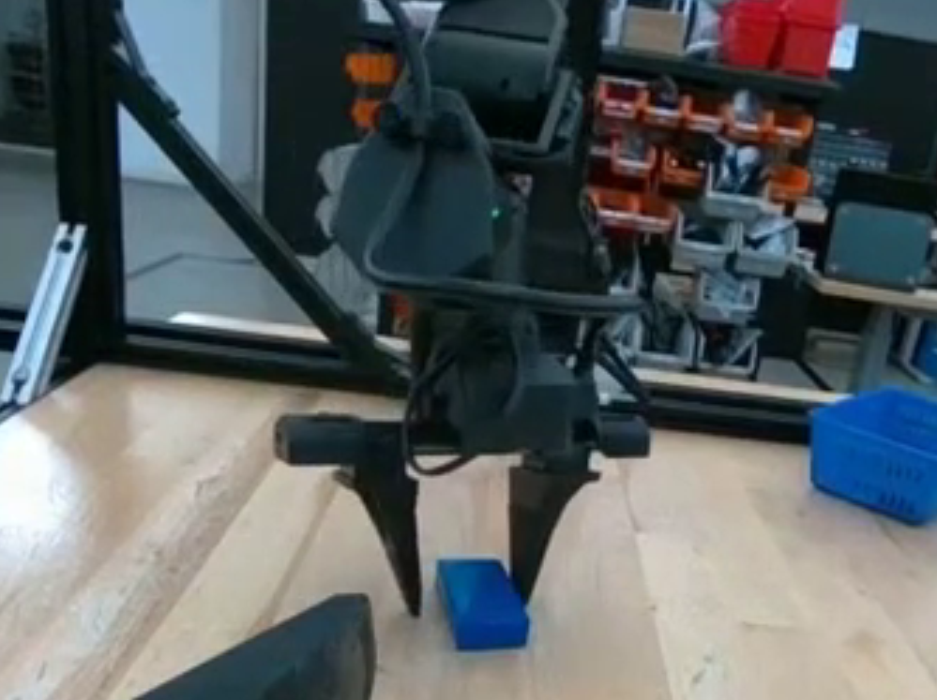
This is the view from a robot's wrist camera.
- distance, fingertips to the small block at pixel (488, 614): 33.4 centimeters
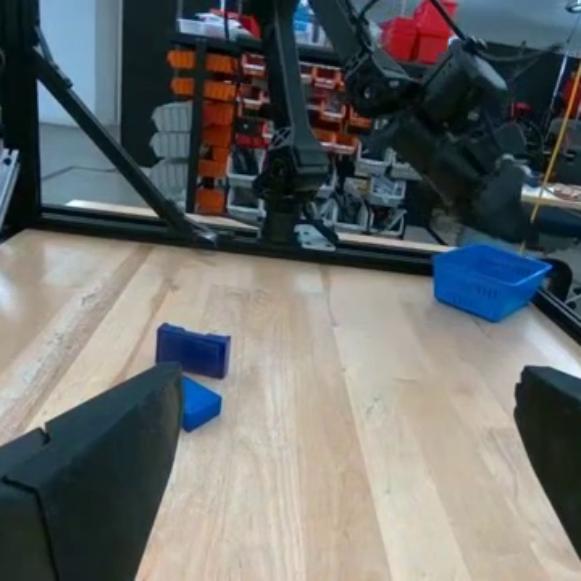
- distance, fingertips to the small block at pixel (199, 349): 34.2 centimeters
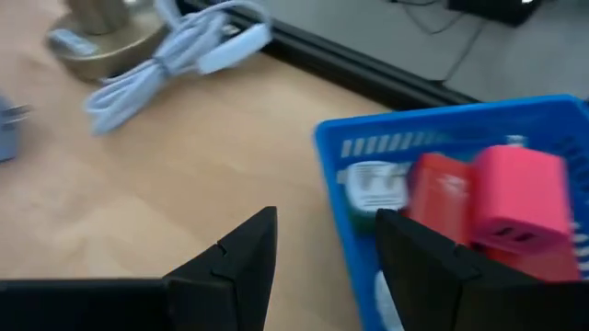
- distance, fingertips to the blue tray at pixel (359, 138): 6.0 centimeters
